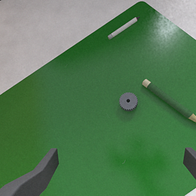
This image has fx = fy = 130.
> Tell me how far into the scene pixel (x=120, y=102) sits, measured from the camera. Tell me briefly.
It's 9.2 inches away.
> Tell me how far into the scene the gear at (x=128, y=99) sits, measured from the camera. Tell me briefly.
I'd estimate 9.1 inches.
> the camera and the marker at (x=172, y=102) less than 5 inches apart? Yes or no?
no
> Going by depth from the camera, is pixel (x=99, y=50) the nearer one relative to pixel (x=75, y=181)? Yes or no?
no
